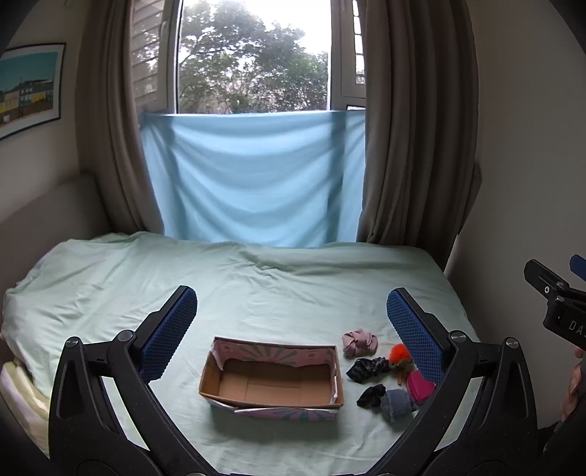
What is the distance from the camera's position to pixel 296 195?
45.18 inches

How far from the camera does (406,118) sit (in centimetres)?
72.1

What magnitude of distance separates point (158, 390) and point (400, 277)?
919 mm

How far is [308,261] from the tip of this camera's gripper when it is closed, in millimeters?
764

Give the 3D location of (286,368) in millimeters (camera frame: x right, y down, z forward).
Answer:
(-16, 379, 514)

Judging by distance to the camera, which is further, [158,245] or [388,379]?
[158,245]

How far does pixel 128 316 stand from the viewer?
60.8 cm

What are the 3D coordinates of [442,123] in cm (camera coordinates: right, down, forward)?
(65.9, -45.0, 76.0)

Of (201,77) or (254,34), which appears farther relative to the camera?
(201,77)

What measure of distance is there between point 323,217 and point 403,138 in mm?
590

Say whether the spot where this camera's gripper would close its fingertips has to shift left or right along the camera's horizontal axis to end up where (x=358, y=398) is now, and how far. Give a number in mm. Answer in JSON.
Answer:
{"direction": "right", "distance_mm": 165}

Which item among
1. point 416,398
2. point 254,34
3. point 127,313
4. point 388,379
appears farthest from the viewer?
point 254,34

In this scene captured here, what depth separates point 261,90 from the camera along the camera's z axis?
3.159ft

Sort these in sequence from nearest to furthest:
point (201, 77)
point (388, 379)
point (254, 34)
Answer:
point (388, 379), point (254, 34), point (201, 77)

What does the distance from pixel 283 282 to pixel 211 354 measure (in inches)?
16.19

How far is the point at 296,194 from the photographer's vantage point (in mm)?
1145

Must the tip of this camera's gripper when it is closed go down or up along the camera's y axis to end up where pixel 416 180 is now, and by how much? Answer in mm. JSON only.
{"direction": "up", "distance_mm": 236}

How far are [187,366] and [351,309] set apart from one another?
1.790ft

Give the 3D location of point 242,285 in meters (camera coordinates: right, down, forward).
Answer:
(-0.186, 0.221, 0.809)

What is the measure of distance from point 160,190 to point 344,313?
1.173m

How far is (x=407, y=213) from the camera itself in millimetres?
964

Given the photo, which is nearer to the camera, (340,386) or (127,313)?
(340,386)

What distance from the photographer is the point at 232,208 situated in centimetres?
119.6

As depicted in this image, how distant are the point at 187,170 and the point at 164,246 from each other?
0.426m

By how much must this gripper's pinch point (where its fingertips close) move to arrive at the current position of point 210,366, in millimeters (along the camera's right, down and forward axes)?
(-197, 301, 306)

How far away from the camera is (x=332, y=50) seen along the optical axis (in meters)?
0.832

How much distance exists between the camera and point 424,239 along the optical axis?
102.4 cm
